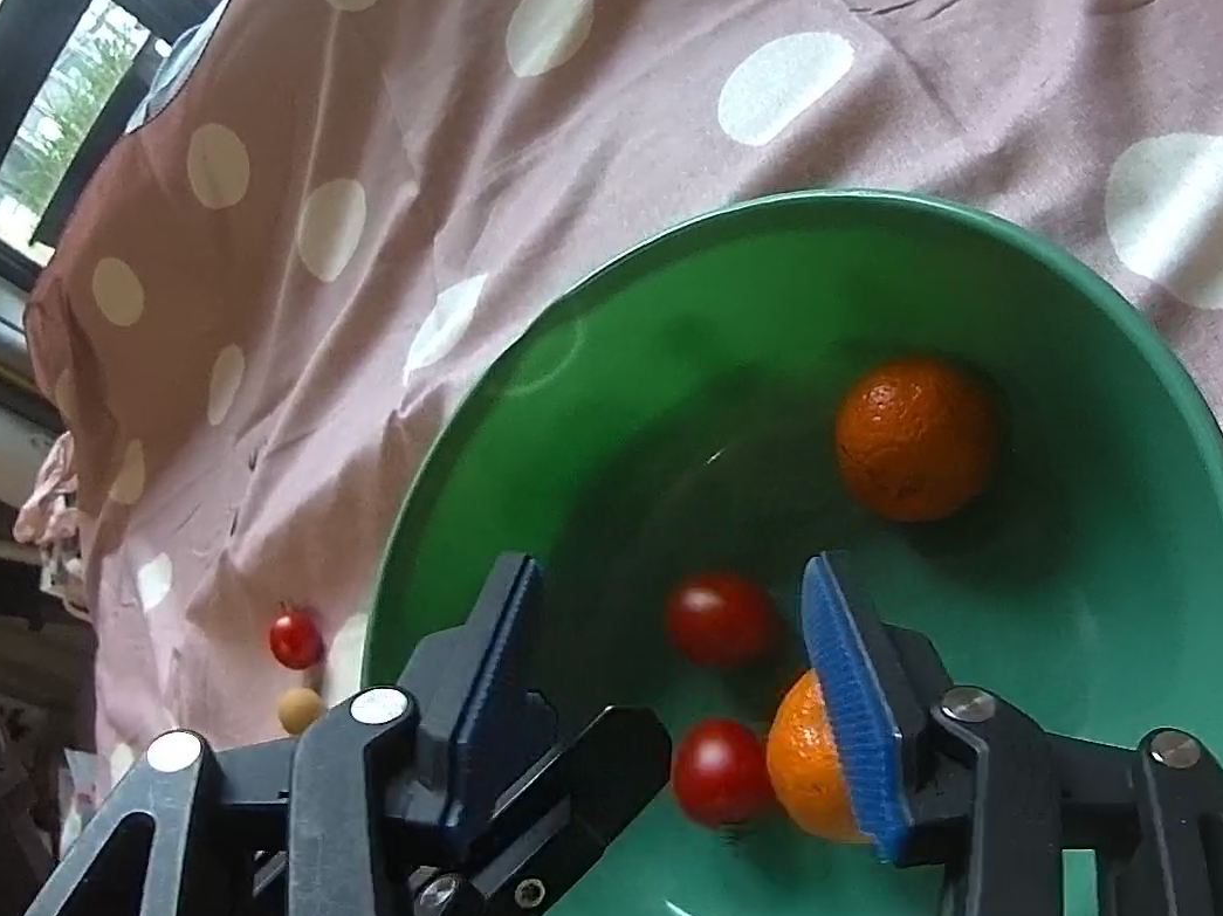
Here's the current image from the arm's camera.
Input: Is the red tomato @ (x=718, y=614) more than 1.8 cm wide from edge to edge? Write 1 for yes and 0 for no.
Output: 1
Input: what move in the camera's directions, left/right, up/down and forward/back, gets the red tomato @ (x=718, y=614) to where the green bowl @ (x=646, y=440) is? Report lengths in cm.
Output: left by 2.1 cm, up by 4.5 cm, forward by 3.8 cm
